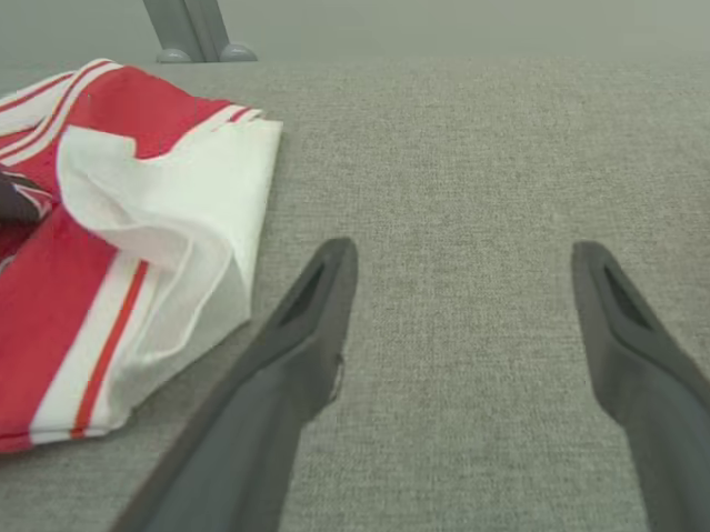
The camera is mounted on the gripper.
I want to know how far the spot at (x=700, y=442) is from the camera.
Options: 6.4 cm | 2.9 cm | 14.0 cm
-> 6.4 cm
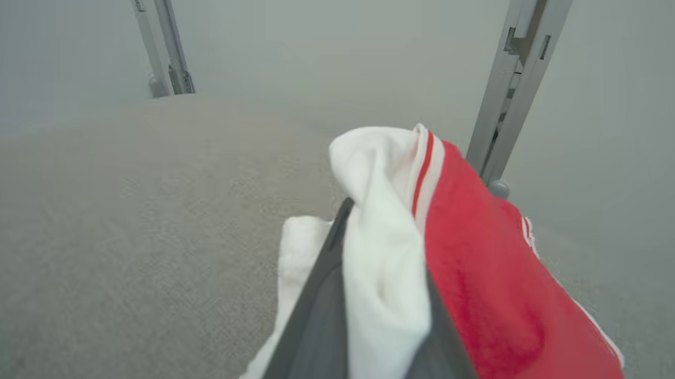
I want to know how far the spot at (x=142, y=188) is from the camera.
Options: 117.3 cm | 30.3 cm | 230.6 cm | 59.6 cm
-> 30.3 cm
